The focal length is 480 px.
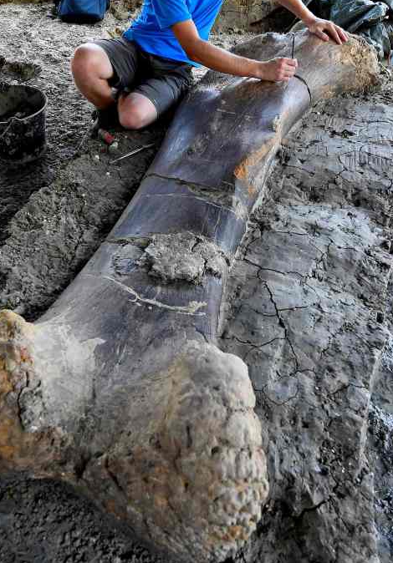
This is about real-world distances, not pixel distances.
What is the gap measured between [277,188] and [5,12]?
350cm

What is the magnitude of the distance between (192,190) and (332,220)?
24.0 inches

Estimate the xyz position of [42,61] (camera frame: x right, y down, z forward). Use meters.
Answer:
(-1.11, -1.59, 3.29)

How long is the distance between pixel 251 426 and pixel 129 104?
170cm

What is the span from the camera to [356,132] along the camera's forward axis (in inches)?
94.3

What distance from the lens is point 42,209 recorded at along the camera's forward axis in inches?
74.4

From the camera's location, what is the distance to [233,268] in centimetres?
175

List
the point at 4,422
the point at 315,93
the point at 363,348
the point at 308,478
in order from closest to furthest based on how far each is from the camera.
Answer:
1. the point at 4,422
2. the point at 308,478
3. the point at 363,348
4. the point at 315,93

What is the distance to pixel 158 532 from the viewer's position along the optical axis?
103 cm

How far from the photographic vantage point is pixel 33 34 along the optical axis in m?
3.66

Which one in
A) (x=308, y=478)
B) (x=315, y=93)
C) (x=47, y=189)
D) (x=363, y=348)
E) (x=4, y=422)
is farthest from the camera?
(x=315, y=93)

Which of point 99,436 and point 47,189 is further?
point 47,189

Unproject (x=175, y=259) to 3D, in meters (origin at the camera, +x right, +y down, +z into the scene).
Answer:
(-0.07, -0.07, 1.48)

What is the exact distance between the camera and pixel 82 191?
6.49 ft

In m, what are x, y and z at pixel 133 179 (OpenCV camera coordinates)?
(-0.28, -0.46, 2.09)

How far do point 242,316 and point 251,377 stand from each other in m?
0.24

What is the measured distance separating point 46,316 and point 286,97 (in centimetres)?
152

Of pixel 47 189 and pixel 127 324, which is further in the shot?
pixel 47 189

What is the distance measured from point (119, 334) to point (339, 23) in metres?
3.64

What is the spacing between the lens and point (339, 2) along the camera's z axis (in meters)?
3.83

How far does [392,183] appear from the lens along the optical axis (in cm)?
214

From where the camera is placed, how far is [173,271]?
143 centimetres
